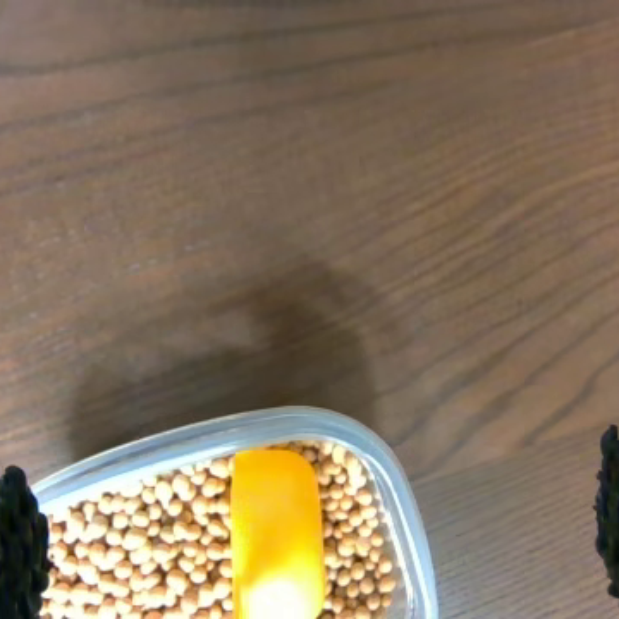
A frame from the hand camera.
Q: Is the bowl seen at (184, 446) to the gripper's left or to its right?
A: left
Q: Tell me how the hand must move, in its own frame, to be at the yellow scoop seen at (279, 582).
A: left 0.7 cm / down 8.3 cm / forward 5.3 cm
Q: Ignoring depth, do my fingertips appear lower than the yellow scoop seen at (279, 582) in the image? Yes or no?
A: no
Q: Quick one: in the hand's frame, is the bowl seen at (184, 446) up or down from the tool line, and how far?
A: down 5.8 cm
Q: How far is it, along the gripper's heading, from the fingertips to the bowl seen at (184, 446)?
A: 9.0 cm
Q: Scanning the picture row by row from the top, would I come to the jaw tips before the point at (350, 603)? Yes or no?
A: yes
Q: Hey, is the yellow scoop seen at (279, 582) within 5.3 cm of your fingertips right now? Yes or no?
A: no
